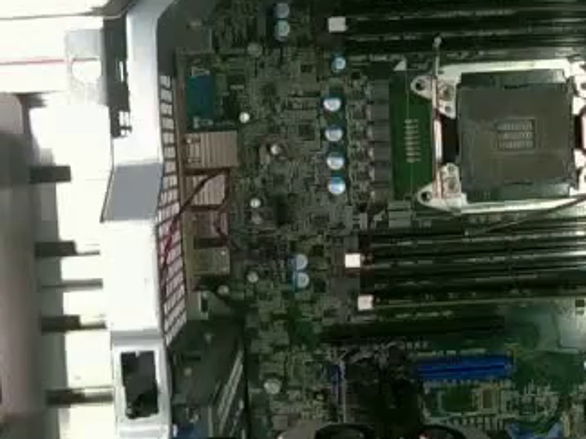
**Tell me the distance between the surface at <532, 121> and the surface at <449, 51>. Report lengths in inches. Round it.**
Straight line: 2 inches.

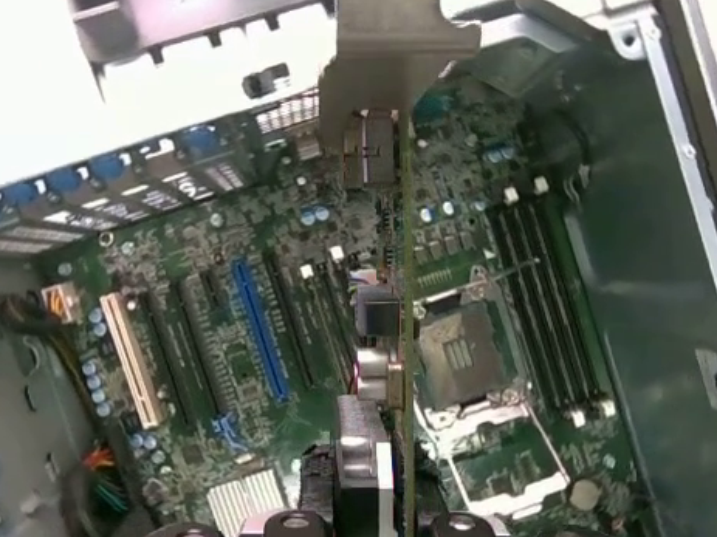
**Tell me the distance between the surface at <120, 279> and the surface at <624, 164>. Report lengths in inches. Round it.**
Straight line: 12 inches.

